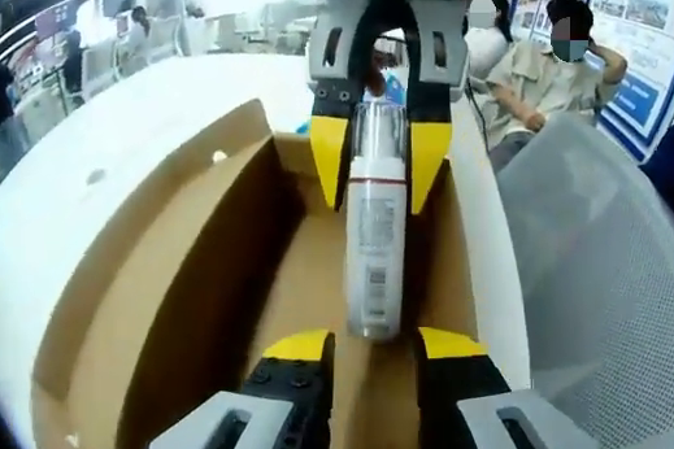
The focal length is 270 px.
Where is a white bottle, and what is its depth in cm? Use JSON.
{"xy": [375, 240], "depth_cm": 12.5}
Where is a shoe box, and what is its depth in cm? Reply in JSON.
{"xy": [183, 278], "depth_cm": 12.0}
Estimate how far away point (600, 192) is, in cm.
23.4
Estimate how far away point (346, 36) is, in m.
0.128
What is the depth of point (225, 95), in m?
0.480
